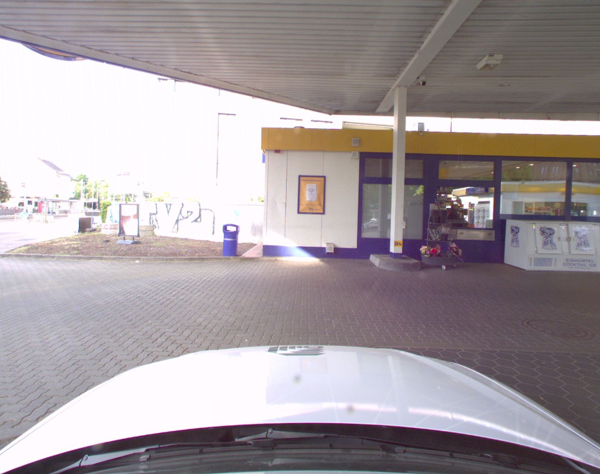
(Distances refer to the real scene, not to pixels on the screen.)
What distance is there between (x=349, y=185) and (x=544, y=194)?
972 cm

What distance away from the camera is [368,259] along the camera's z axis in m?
9.33

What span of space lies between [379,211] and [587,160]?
5718 mm

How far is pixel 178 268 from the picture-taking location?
27.7 feet

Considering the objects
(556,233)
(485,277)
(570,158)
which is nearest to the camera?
(485,277)

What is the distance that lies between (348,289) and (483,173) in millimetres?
9127

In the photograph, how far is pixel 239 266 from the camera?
27.9 feet

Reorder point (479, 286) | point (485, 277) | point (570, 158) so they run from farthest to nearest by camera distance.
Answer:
point (570, 158), point (485, 277), point (479, 286)

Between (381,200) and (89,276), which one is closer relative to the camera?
(89,276)

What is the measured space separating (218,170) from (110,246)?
2878 cm

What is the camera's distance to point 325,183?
9.30 m

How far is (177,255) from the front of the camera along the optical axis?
9.92 metres

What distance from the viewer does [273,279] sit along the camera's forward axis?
7076mm

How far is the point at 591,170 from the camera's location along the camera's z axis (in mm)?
11309

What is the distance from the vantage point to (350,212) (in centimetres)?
934

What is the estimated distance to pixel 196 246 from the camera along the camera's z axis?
12482 mm

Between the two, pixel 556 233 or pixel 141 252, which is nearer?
pixel 556 233

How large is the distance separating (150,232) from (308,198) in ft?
41.3

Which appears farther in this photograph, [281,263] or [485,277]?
[281,263]

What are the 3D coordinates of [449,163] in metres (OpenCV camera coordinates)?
(4.65, -2.26, 10.55)

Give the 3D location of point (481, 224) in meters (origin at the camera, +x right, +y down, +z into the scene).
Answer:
(4.99, -0.36, 9.46)

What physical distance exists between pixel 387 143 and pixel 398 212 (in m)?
2.00

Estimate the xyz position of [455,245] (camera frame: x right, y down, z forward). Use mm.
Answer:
(3822, 182, 8482)
